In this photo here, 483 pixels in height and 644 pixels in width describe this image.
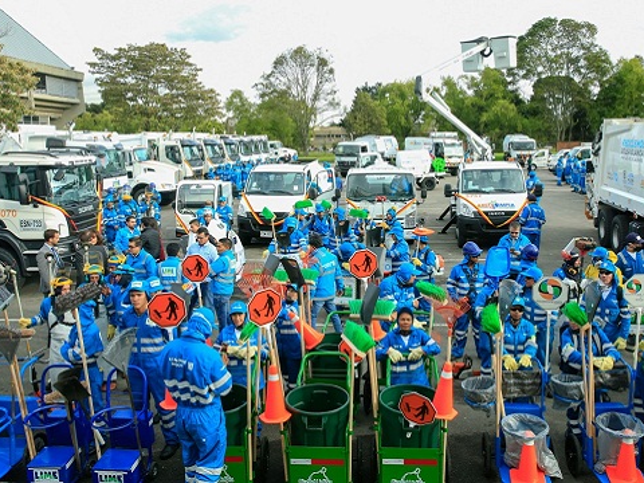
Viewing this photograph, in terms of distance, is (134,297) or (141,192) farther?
(141,192)

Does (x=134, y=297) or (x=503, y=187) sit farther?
(x=503, y=187)

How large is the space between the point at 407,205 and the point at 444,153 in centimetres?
2640

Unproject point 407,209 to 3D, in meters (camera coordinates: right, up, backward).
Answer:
(2.10, 0.78, -15.48)

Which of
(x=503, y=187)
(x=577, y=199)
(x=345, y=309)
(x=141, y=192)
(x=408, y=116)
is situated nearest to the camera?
(x=345, y=309)

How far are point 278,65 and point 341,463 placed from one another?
53911mm

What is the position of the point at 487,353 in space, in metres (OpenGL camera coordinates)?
(2.09, -1.42, -7.90)

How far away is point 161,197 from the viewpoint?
25.8 meters

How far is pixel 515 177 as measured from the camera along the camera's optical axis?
1626 cm

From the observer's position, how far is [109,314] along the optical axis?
906 centimetres

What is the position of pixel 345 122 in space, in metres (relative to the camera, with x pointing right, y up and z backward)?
(2.40, 12.04, -63.95)

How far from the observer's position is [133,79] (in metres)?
50.1

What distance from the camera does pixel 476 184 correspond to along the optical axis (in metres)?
16.4

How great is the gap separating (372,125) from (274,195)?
47.2 metres

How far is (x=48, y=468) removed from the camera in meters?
5.68

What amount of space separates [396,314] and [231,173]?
22.8 meters

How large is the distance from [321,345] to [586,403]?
297cm

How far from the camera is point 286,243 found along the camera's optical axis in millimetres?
12497

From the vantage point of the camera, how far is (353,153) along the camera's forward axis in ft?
125

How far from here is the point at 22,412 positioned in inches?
240

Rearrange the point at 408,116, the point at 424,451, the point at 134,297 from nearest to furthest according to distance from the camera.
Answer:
the point at 424,451
the point at 134,297
the point at 408,116

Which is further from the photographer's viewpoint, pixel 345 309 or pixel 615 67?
pixel 615 67

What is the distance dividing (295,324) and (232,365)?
91 cm
